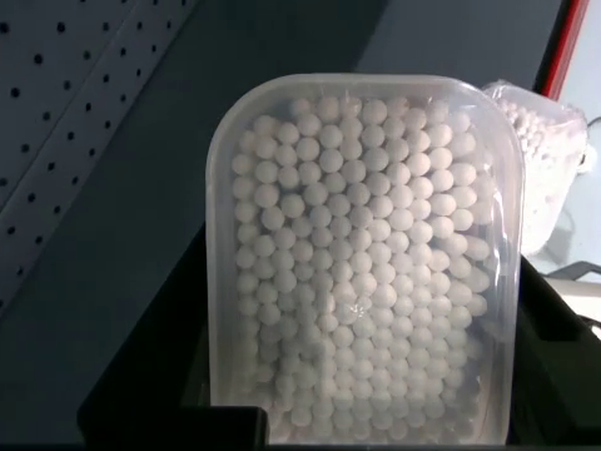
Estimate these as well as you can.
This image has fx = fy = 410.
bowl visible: false
Euclidean distance pixel 98,295 to the tub near 367,251: 26.3 cm
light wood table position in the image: no light wood table in this image
pixel 274,219 depth from viewpoint: 9.8 cm
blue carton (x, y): not found
lens-to-pixel 473,29 distance: 32.7 cm
